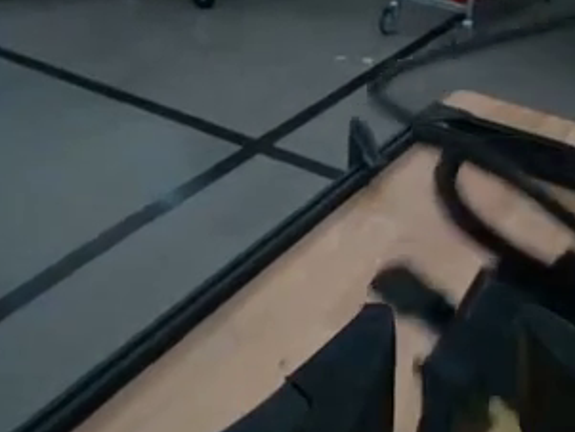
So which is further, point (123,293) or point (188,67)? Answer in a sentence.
Point (188,67) is farther.

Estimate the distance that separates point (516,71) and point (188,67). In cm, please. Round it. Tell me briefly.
Estimated: 160 cm.

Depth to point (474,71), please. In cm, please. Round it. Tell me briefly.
298 cm or so.

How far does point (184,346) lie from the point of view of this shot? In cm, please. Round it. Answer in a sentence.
It's roughly 56 cm from the lens.

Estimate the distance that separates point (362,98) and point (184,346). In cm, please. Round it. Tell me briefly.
approx 231 cm

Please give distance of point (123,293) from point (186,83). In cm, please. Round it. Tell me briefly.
Close to 138 cm.

